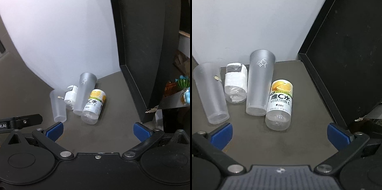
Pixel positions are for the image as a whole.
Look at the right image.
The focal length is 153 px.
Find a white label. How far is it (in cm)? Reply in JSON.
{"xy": [235, 84], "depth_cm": 37.8}
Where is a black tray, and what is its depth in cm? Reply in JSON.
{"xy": [369, 44], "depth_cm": 33.6}
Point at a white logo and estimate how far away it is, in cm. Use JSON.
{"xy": [262, 63], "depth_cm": 42.3}
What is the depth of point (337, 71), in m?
0.454
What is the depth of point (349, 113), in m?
0.399
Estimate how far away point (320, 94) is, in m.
0.498
